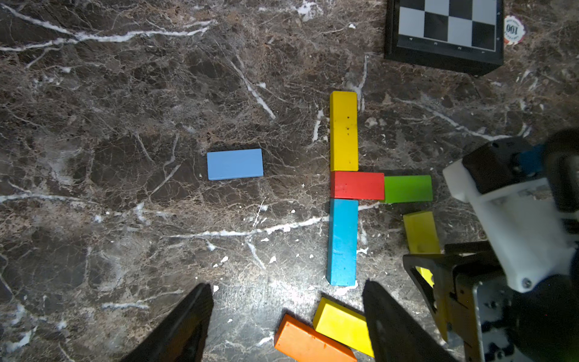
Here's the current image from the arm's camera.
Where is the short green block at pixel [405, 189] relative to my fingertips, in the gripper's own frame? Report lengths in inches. right by 5.6 / down by 1.3 / forward by 5.7
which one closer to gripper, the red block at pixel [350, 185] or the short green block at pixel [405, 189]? red block
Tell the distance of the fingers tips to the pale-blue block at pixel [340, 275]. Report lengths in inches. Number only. 6.0
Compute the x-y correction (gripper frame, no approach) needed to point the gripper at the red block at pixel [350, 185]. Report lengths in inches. right by 3.0 / down by 1.0
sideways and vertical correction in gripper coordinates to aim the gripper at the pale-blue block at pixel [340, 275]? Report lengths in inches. right by 2.4 / down by 4.2
